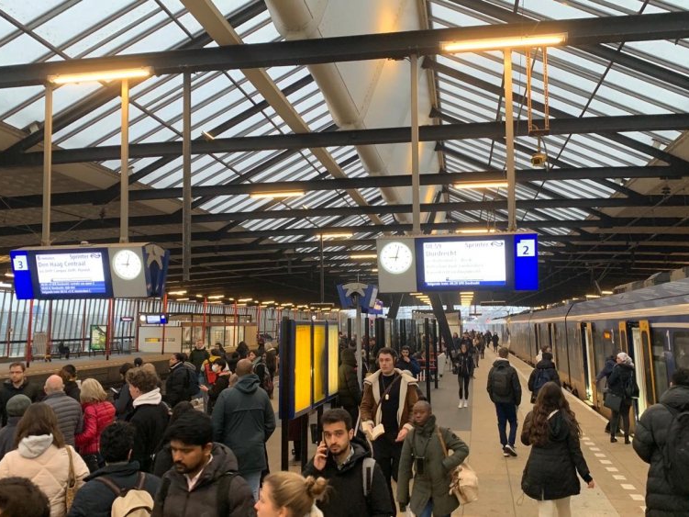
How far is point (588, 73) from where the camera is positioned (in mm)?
13213

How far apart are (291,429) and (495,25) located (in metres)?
6.61

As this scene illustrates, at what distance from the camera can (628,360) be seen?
428 inches

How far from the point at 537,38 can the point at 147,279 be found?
19.3 feet

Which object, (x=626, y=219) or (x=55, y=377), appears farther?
(x=626, y=219)

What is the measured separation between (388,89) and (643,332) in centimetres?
820

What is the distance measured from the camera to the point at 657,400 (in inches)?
422

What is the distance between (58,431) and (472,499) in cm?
332

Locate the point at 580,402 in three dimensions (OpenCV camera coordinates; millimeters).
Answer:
(6388, 3903, 17154)

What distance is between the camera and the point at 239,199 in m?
22.7

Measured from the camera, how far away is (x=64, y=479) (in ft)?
13.8

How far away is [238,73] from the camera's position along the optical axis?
13.1 meters

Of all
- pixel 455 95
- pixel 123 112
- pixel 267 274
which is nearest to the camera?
pixel 123 112

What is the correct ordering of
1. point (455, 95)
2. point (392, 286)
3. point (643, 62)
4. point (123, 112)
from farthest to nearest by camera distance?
1. point (455, 95)
2. point (643, 62)
3. point (123, 112)
4. point (392, 286)

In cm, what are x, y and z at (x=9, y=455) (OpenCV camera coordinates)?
(-224, 132, 417)

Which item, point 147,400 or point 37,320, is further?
point 37,320

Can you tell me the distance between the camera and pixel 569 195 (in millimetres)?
23165

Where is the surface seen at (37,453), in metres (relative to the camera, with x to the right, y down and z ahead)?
(-2.05, 1.29, 4.16)

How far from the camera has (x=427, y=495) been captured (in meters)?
5.35

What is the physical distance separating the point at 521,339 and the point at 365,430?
3415 cm

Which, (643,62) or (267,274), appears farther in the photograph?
(267,274)

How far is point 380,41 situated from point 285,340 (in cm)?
430

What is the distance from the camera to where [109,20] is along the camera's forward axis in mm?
10244
